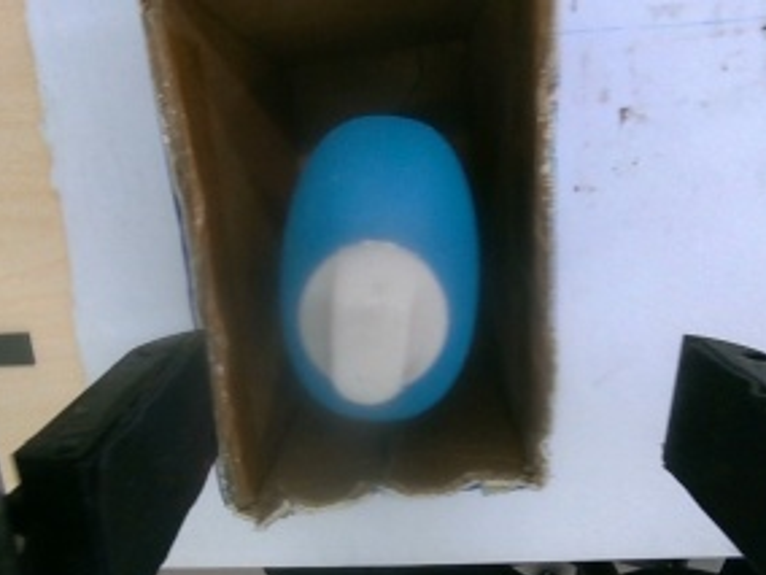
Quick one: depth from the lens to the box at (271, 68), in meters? 0.258m.
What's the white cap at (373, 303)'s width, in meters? 0.032m.
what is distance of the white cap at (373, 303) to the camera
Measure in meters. 0.122m.
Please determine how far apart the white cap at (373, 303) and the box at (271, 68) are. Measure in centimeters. 18.0cm.
